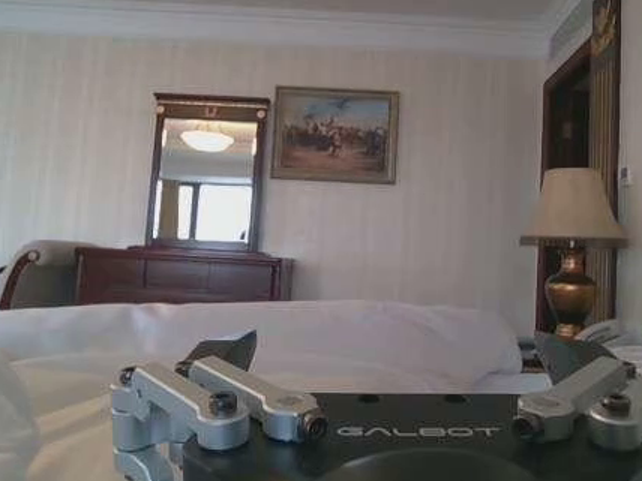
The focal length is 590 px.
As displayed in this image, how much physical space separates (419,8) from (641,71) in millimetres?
1647

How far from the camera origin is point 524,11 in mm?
3431

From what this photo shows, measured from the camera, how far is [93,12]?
12.686 feet

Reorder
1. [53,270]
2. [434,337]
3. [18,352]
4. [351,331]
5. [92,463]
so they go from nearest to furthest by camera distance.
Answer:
[92,463], [18,352], [351,331], [434,337], [53,270]

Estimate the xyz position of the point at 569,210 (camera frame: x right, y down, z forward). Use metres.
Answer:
(0.982, -0.118, 2.248)

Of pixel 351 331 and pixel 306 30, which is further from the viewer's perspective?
pixel 306 30

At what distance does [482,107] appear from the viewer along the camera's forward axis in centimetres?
364.3

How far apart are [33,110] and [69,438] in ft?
12.65

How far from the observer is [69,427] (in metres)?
0.54

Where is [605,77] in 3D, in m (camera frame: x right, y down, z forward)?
(1.299, -0.747, 2.547)

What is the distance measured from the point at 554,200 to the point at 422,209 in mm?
1380

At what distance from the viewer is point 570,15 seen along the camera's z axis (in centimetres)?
313.9

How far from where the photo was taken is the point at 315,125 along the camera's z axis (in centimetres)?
372.0

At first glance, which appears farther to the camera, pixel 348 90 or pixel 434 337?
pixel 348 90

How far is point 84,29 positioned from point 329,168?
1841mm

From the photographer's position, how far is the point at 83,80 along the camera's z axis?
3853 millimetres

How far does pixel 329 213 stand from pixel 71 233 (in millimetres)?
1624

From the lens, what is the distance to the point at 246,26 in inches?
148.83

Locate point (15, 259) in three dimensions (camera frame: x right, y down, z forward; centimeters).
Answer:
(-153.5, 9.4, 310.3)

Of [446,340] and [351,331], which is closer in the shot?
[351,331]

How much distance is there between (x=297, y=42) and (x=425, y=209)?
4.428 ft

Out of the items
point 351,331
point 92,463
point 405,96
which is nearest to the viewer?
point 92,463

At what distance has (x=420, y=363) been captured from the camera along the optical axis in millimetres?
1102
